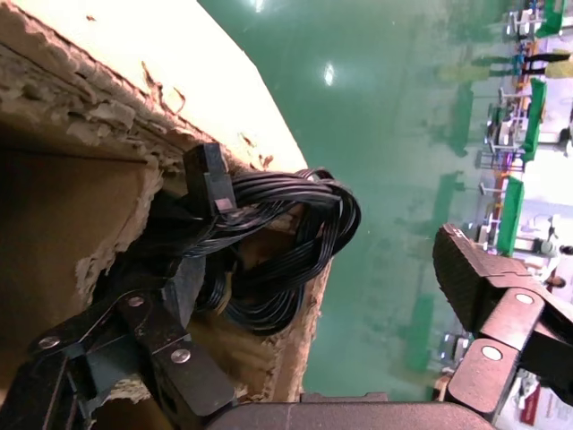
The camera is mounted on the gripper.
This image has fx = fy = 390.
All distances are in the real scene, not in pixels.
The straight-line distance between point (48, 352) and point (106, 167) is 0.071 metres.
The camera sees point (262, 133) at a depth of 0.171 metres.
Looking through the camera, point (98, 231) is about 0.135 metres away.
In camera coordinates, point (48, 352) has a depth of 0.087 metres.
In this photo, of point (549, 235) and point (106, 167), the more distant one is point (549, 235).
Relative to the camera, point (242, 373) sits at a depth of 0.202 metres.
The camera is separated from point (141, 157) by 0.123 metres.
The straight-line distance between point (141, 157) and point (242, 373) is 0.130 metres.
